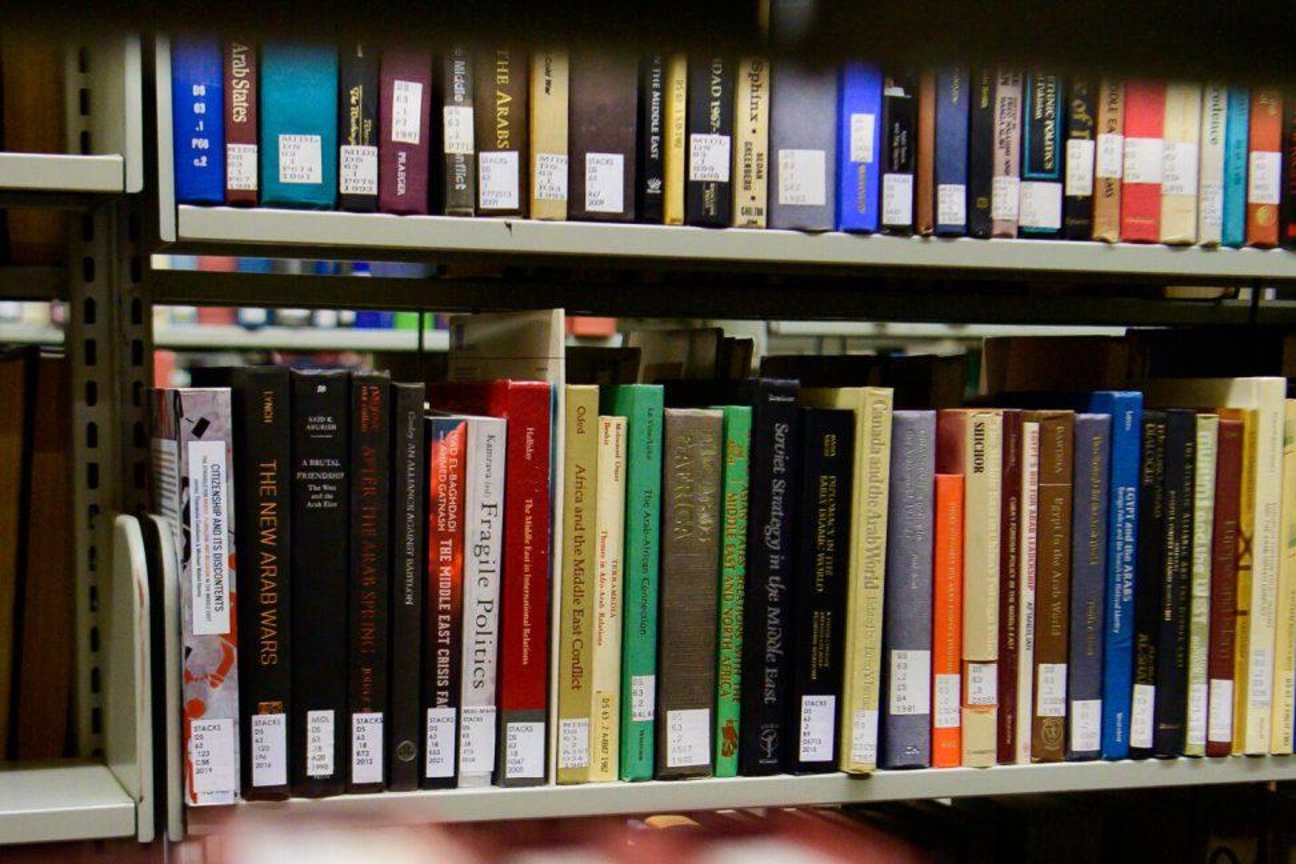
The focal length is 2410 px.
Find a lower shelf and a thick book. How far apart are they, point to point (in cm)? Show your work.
Lower shelf: pixel (888, 786), depth ≈ 145.5 cm
Thick book: pixel (319, 579), depth ≈ 134.6 cm
Gap across the image ≈ 34.7 cm
Depth gap = 145.5 − 134.6 = 10.9 cm
Distance = √(gap across the image² + depth gap²) = √(34.7² + 10.9²) = 36.4 cm
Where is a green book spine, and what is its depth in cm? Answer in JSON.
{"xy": [639, 575], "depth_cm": 141.5}
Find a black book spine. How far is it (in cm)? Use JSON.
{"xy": [263, 578], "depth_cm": 133.5}
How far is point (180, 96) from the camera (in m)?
1.328
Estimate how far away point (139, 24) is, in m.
0.607
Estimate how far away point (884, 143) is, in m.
1.454
